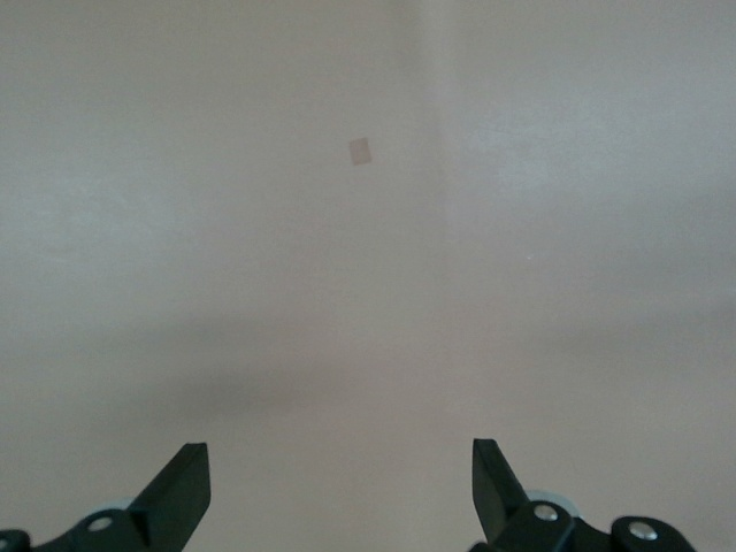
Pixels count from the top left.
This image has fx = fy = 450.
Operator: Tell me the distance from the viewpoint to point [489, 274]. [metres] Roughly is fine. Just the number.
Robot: 0.55
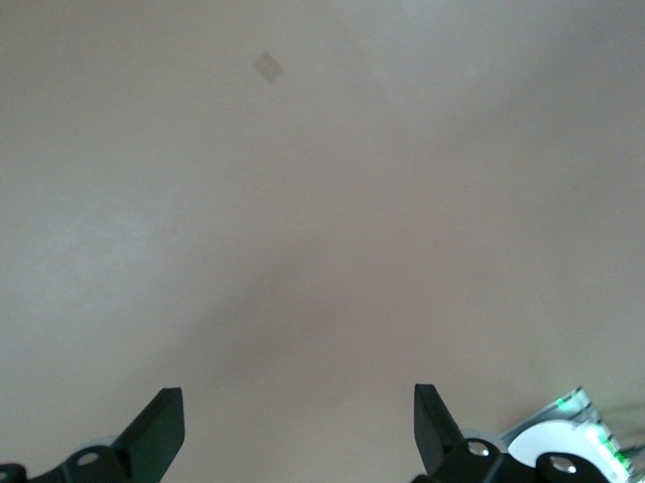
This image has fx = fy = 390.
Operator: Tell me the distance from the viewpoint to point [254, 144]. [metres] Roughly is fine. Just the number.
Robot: 0.47
